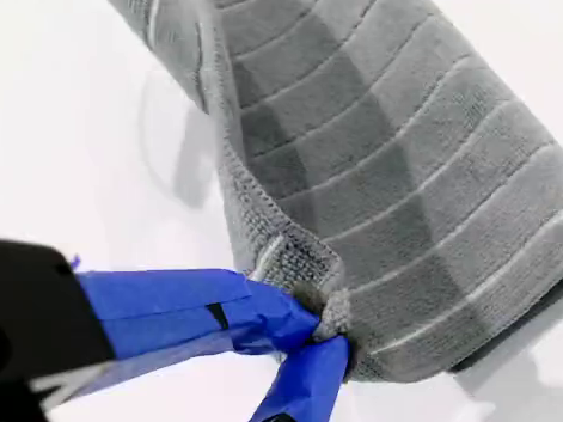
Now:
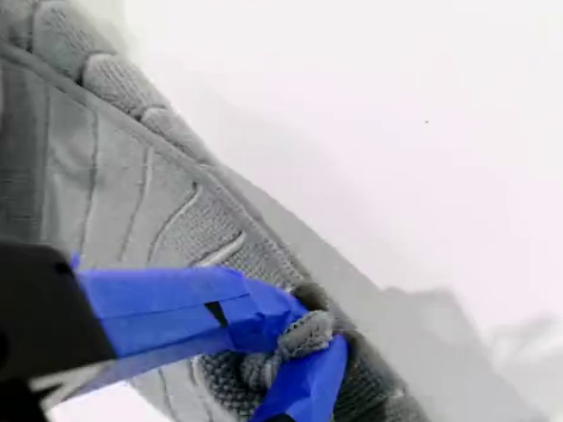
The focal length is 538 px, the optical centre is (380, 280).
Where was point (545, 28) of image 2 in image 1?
out of view
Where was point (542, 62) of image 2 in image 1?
out of view
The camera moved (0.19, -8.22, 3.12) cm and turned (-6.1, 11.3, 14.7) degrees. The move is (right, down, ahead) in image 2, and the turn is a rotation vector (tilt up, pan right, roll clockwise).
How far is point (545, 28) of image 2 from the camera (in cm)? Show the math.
Match in image 1: out of view, so can't triangulate
Estimated depth ~ 13.2 cm
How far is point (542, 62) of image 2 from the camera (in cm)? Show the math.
Match in image 1: out of view, so can't triangulate
Estimated depth ~ 13.5 cm
